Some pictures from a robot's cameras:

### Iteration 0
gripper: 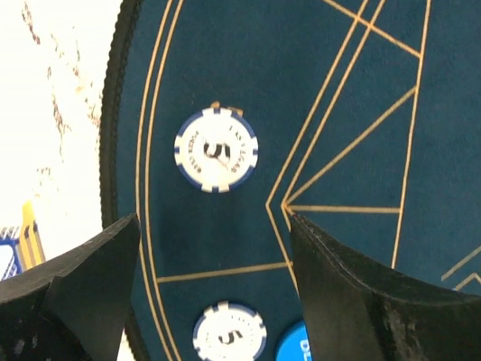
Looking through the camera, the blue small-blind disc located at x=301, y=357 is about 19.2 cm away.
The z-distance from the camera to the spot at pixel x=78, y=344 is 8.7 cm.
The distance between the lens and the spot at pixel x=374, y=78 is 16.8 cm.
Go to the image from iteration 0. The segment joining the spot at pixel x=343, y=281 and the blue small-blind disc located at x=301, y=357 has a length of 13.4 cm.

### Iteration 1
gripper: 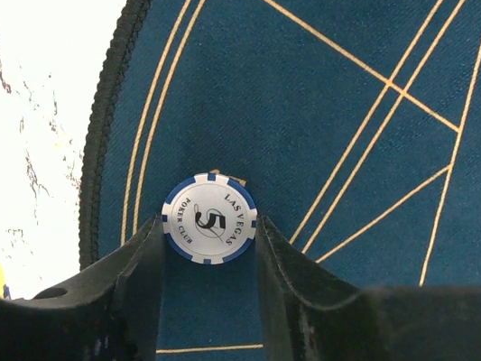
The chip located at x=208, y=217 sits 14.6 cm from the camera.
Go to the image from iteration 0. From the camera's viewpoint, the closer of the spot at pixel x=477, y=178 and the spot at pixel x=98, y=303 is the spot at pixel x=98, y=303.

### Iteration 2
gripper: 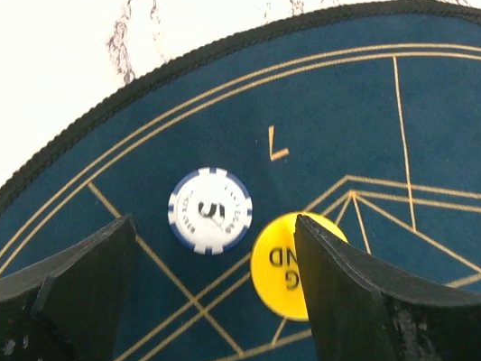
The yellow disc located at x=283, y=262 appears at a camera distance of 16.9 cm.

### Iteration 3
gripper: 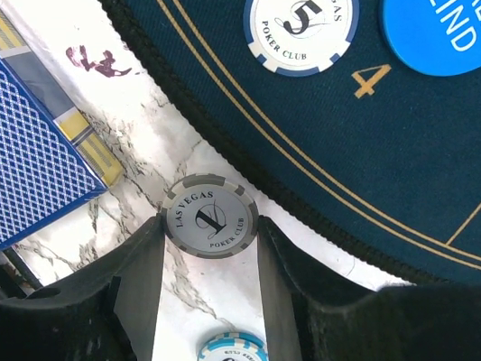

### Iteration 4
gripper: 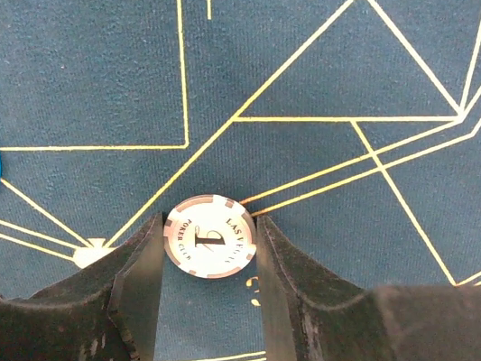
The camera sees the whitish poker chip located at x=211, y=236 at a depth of 14.9 cm.

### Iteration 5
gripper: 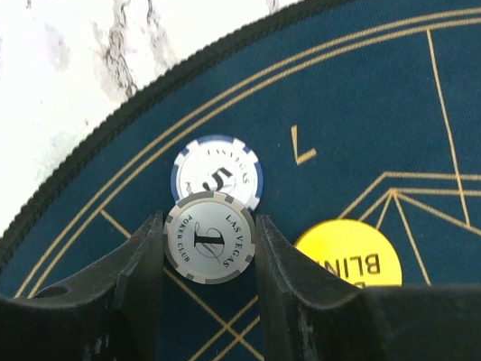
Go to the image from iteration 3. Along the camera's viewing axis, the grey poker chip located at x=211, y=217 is 14.3 cm out.
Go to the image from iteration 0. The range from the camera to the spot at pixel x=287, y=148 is 17.3 cm.
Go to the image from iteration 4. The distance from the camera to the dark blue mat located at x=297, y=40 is 12.2 cm.
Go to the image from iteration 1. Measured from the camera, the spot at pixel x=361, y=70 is 13.5 cm away.
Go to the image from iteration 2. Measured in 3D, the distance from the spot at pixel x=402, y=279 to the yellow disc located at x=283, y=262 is 9.1 cm.
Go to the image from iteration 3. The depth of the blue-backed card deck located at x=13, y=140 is 12.9 cm.
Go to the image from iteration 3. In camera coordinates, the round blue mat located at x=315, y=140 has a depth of 14.6 cm.
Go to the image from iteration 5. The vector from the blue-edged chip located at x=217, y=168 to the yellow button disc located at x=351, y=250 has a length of 6.8 cm.
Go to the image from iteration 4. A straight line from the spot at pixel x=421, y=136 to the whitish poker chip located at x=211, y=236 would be 9.2 cm long.
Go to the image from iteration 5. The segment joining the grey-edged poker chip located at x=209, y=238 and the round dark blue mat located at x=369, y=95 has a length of 9.7 cm.
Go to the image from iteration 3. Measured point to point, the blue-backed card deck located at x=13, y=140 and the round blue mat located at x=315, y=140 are 11.8 cm apart.
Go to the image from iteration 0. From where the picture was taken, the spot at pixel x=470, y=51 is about 16.7 cm away.
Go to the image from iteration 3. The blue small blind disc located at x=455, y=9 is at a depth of 11.9 cm.
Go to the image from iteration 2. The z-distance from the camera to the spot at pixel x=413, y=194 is 18.7 cm.
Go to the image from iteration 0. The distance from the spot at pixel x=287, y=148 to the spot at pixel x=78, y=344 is 12.1 cm.
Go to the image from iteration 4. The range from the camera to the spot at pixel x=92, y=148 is 13.7 cm.
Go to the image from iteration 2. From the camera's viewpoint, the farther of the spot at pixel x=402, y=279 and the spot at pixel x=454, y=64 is the spot at pixel x=454, y=64.
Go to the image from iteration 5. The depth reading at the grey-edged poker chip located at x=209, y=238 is 15.0 cm.
